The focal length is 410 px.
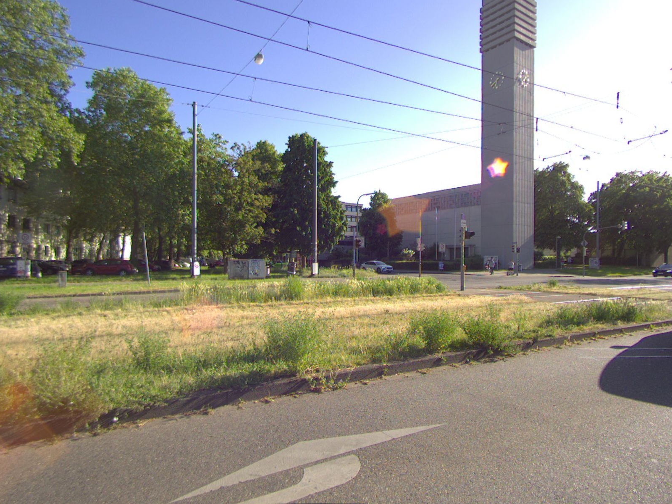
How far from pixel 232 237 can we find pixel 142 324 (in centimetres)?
2492

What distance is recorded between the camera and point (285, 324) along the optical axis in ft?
26.2

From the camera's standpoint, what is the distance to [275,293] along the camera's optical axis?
13.1 m

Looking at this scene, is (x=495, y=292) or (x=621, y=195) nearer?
(x=495, y=292)

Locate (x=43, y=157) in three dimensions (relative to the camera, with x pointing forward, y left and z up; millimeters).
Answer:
(29895, 21617, 6704)

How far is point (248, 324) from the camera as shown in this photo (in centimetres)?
807

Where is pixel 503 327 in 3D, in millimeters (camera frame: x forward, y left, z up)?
(7564, -3027, -1318)

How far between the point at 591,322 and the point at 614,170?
281 feet

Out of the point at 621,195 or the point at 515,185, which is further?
the point at 621,195

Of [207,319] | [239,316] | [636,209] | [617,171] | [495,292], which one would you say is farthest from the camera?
[617,171]

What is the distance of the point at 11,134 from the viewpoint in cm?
2508

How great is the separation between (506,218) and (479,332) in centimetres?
5534

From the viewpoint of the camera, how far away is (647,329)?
8474 mm

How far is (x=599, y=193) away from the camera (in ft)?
256

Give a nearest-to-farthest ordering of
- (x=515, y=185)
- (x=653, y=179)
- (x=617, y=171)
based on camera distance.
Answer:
(x=515, y=185) → (x=653, y=179) → (x=617, y=171)

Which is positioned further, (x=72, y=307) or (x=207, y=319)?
(x=72, y=307)

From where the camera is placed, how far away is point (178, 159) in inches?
1522

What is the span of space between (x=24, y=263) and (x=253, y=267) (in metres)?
13.3

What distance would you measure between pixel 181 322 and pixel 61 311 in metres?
3.66

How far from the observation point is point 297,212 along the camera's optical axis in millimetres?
47274

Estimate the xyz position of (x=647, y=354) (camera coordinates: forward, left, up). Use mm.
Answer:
(6330, -4663, -1477)

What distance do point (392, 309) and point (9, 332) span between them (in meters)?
7.97

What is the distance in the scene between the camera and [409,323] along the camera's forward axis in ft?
22.6
